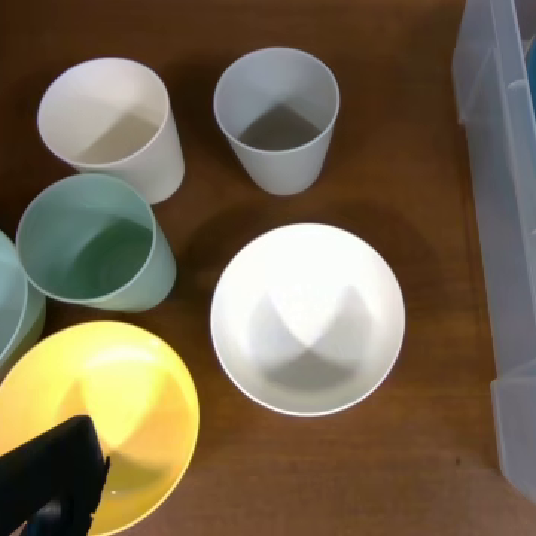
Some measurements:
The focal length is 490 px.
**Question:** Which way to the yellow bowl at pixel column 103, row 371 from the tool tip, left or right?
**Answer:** left

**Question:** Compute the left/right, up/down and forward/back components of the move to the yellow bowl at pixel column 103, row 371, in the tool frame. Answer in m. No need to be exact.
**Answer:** left: 0.16 / down: 0.13 / forward: 0.19

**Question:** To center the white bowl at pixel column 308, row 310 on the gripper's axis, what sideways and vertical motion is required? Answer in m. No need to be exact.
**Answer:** left: 0.02 / down: 0.11

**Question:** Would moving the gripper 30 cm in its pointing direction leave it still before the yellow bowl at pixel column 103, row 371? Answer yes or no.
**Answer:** no

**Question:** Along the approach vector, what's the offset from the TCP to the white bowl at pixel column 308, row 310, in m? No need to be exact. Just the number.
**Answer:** 0.23

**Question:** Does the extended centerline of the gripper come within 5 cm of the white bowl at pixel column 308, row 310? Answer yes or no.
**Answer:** no

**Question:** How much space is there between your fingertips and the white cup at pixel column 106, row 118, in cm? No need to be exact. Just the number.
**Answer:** 32

